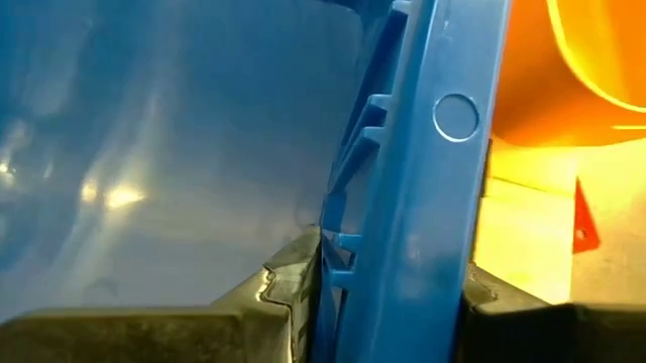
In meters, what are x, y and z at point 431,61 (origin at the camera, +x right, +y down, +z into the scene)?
(0.022, -0.026, 0.069)

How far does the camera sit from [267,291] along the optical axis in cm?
6.3

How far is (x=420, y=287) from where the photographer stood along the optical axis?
6.2cm

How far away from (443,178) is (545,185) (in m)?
0.332

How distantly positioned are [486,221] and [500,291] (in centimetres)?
28.3

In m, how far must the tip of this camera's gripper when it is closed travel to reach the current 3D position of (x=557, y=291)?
0.306

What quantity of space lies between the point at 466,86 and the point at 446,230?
0.101 feet

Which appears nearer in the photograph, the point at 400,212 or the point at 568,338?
the point at 568,338

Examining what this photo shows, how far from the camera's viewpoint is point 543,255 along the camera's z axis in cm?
31.8

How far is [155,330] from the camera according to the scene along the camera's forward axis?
0.035 m

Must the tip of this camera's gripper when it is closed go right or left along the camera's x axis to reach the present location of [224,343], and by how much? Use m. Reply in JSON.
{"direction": "left", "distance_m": 0.022}

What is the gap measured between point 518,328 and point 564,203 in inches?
14.16

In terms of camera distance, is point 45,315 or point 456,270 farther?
point 456,270

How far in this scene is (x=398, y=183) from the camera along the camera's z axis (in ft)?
0.218

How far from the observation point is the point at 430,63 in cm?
6.9

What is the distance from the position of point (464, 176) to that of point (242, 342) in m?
0.052

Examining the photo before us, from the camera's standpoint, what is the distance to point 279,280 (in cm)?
6.7

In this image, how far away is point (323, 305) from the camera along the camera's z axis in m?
0.085

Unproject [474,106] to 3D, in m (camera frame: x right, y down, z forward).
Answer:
(0.031, -0.016, 0.068)

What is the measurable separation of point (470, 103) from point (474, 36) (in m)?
0.015

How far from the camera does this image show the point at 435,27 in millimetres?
69

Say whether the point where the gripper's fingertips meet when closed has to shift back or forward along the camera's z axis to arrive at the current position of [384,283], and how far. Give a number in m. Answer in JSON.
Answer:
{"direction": "back", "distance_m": 0.046}

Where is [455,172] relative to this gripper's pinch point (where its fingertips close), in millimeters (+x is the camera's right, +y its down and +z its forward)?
(16, -21, -43)

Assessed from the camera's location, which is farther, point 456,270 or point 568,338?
point 456,270

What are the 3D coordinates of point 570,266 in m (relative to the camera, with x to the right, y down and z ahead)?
(0.242, 0.083, 0.321)
